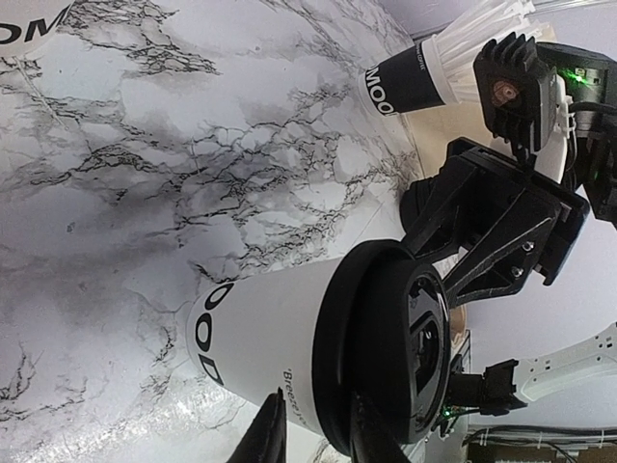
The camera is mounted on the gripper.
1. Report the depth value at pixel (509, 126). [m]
Estimated at 0.143 m.
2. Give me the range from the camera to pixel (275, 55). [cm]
Close to 25.2 cm.
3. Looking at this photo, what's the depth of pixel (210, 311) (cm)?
15.1 cm.
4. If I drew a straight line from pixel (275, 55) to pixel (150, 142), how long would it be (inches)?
They're about 5.9 in apart.
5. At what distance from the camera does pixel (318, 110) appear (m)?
Approximately 0.293 m.
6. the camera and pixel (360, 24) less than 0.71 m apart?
yes
